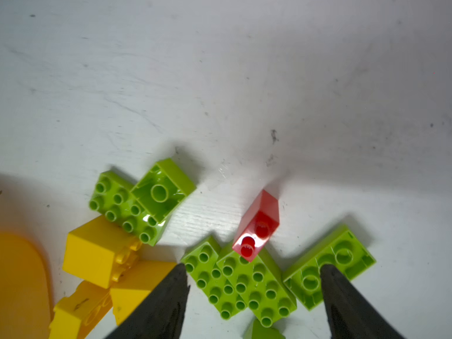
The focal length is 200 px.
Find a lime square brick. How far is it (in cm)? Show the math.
Location: (165, 185)
Endpoints: (146, 173), (178, 205)
Size in the image = √((178 − 146)² + (205 − 173)²) = 45 px
True size ≈ 3.2 cm
Depth = focal length × true size / size in the image = 200 × 3.2 / 45 = 14.2 cm
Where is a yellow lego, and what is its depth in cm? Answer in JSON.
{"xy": [100, 252], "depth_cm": 14.8}
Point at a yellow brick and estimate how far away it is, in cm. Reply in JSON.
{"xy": [81, 310], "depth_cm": 14.4}
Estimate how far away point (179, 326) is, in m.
0.09
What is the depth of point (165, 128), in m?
0.16
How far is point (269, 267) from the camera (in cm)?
15.2
